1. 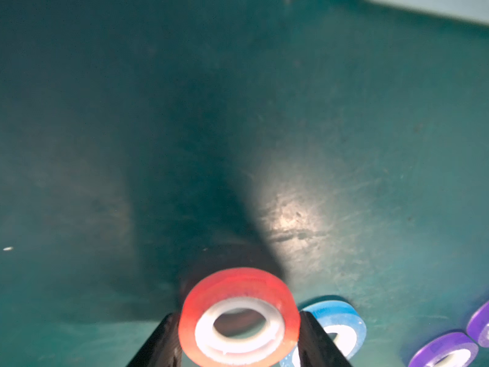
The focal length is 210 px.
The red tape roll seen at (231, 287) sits 80 millimeters from the camera.
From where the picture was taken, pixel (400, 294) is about 123 millimeters away.
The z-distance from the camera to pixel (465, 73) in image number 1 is 75 millimeters.
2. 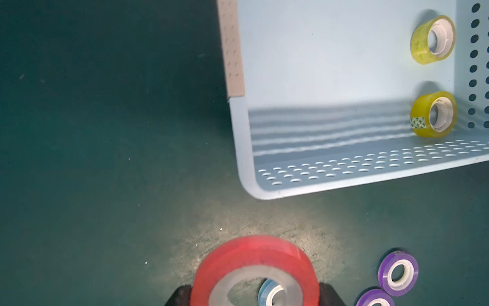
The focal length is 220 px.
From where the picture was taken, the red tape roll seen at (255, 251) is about 85 millimeters away.
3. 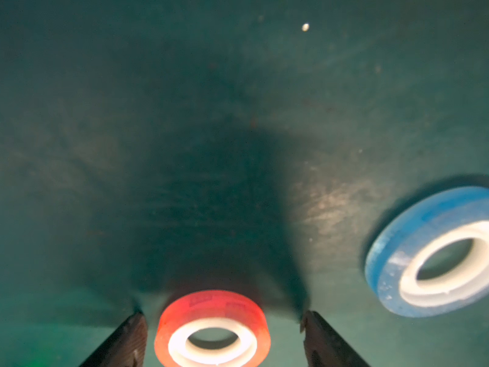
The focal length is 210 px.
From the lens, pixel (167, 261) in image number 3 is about 74 millimeters away.
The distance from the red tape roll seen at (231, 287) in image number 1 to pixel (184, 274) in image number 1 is 21 millimeters.
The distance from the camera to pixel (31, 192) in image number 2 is 207 millimeters.
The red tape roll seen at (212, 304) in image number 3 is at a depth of 80 millimeters.
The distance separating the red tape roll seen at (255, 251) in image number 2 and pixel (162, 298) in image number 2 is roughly 203 millimeters.
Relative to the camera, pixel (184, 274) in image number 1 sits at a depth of 86 millimeters.
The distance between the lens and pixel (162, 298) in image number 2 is 234 millimeters.
